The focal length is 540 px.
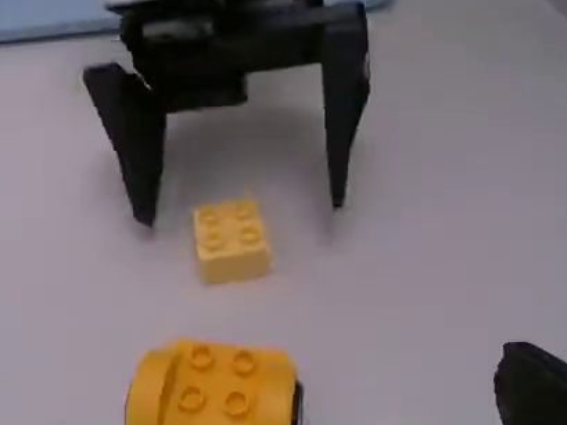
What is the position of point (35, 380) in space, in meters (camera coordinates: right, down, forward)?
(-0.103, 0.070, 0.220)

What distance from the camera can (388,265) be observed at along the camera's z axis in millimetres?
261

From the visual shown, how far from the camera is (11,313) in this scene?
243mm

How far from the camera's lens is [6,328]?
9.32 inches

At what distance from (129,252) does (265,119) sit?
12.7 cm

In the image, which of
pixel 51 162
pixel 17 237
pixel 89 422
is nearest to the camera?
pixel 89 422

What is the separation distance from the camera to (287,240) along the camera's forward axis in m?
0.27

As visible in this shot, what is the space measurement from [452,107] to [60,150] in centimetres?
24.8

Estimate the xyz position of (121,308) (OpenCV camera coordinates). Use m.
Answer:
(-0.074, 0.044, 0.244)

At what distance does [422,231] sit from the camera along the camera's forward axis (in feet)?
0.90

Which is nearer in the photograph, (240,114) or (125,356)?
(125,356)

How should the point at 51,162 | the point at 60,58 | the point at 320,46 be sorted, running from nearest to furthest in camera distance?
1. the point at 320,46
2. the point at 51,162
3. the point at 60,58

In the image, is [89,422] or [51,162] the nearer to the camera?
[89,422]

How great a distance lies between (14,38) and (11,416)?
1.111 ft

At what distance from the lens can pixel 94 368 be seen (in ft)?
0.73

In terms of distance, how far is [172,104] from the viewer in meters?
0.29

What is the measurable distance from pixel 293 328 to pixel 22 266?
0.14 metres

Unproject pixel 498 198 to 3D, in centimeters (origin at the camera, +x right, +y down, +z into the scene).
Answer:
(11.0, -0.8, 28.9)

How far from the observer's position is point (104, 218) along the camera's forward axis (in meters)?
0.28

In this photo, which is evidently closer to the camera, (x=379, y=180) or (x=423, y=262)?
(x=423, y=262)

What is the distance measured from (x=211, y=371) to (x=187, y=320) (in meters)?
0.05

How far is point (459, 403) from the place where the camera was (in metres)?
0.21

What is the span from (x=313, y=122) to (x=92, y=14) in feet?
0.83
